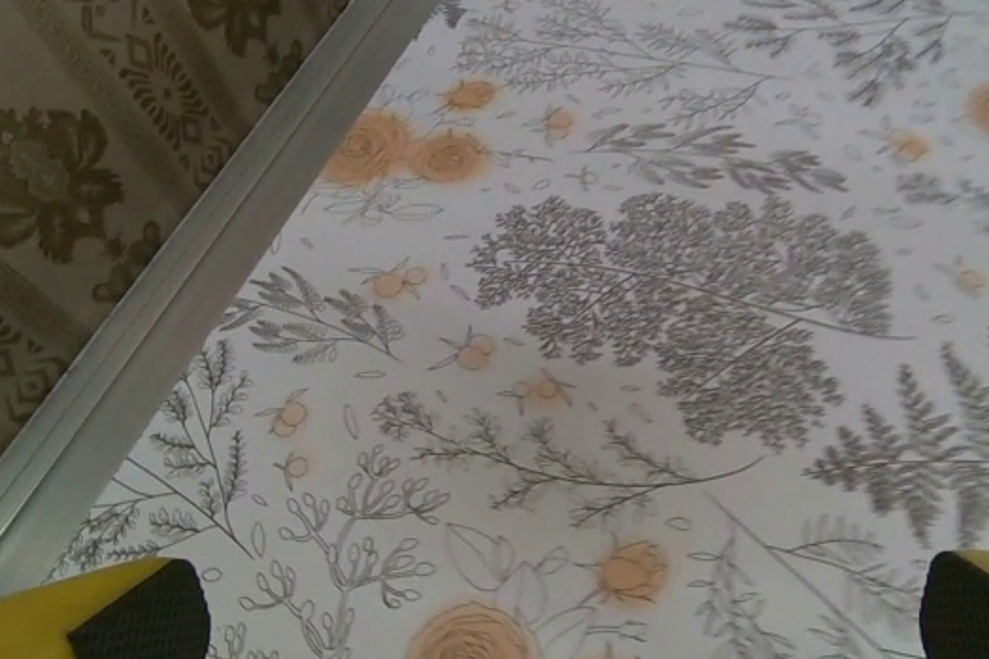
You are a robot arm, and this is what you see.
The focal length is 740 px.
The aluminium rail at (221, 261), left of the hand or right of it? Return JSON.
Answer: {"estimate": "left"}
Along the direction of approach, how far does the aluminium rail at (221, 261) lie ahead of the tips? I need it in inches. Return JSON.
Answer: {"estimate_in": 8.7}
